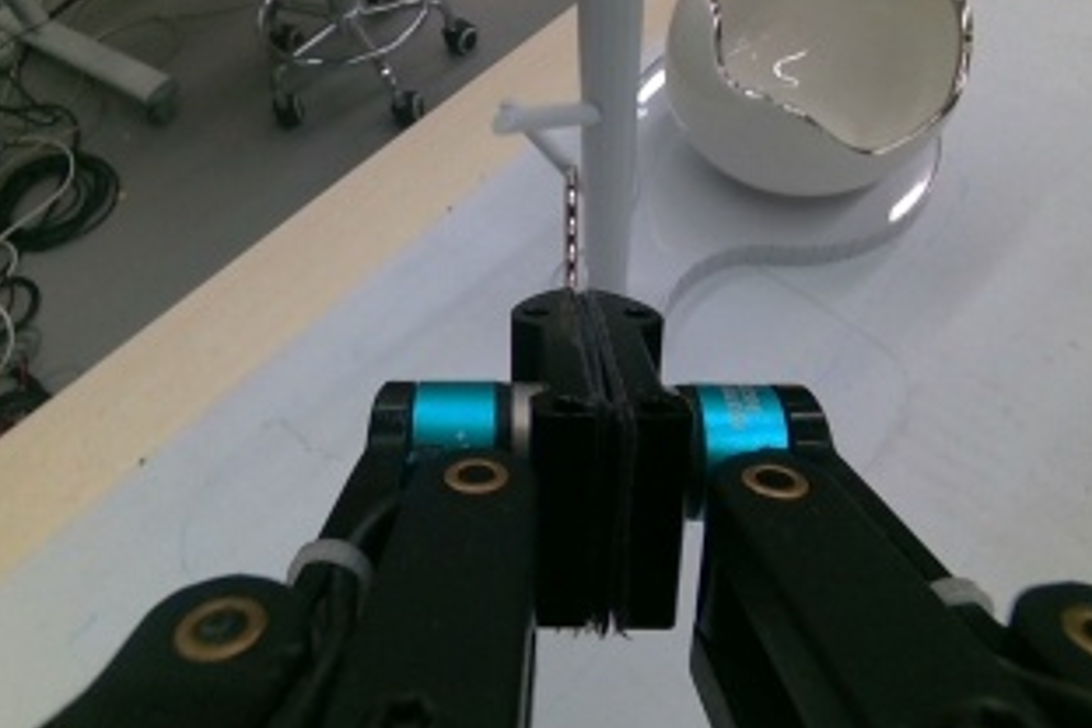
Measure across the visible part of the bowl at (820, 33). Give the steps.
Actual size ≈ 13.9 cm
Edge pixels: (669, 99), (970, 21)
Size in pixels = √((970 - 669)² + (99 - 21)²) = 311 px
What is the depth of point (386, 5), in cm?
141.5
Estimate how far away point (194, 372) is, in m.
0.391
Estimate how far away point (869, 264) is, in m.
0.378
